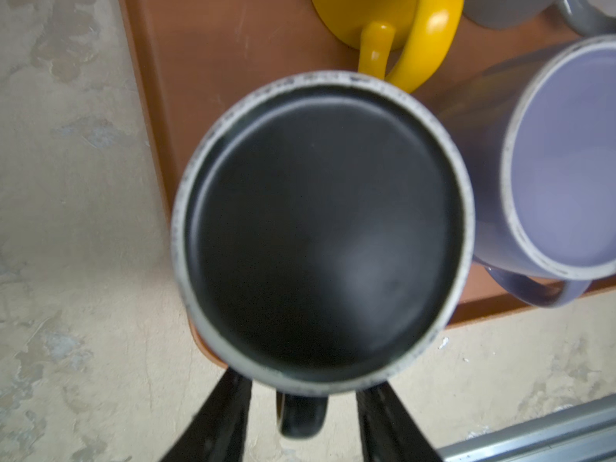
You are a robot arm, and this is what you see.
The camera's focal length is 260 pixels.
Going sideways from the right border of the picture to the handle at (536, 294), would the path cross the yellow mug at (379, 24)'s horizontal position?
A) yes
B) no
B
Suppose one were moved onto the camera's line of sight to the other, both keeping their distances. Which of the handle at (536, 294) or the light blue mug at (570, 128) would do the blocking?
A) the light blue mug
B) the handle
A
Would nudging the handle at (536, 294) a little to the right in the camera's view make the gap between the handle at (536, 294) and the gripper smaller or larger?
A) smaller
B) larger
B
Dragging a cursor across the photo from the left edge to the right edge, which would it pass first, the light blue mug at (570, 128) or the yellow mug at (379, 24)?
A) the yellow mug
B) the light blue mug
A
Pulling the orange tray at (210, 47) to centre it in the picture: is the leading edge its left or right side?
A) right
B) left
A
